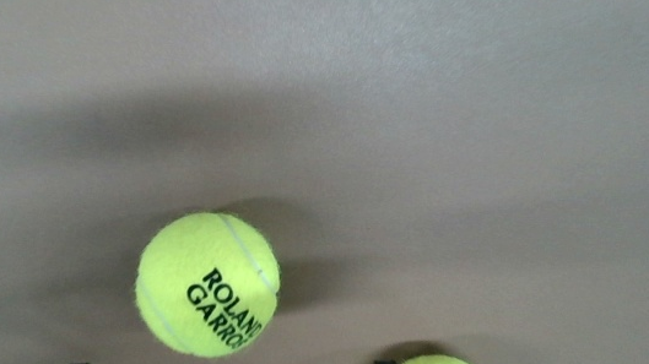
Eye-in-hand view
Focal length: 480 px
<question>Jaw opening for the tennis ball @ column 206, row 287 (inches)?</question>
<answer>About 2.5 inches</answer>
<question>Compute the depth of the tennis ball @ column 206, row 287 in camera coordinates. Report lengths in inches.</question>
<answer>About 8.1 inches</answer>
